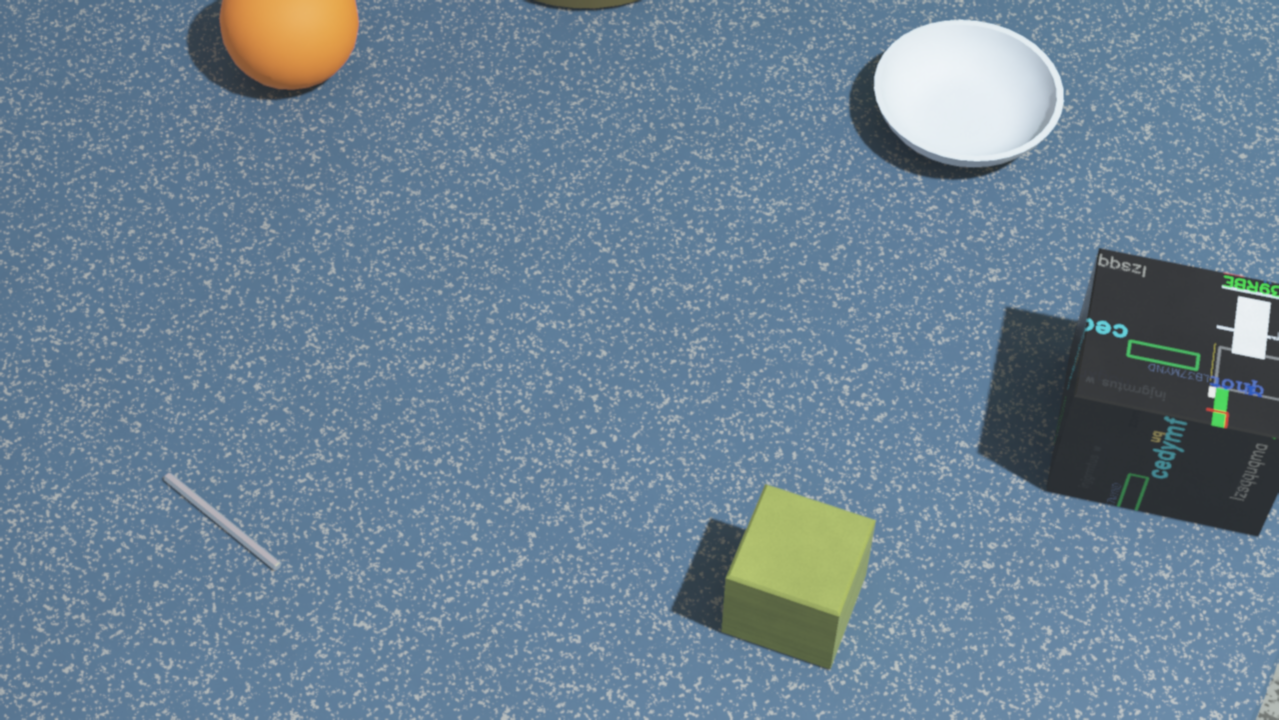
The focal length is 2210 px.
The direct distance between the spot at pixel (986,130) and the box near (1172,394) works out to twenty-one centimetres.
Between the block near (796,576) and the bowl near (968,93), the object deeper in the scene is the bowl.
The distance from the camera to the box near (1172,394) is eighty-seven centimetres.
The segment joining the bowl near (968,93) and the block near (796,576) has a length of thirty-one centimetres.
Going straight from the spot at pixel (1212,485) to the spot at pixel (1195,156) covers twenty-one centimetres.
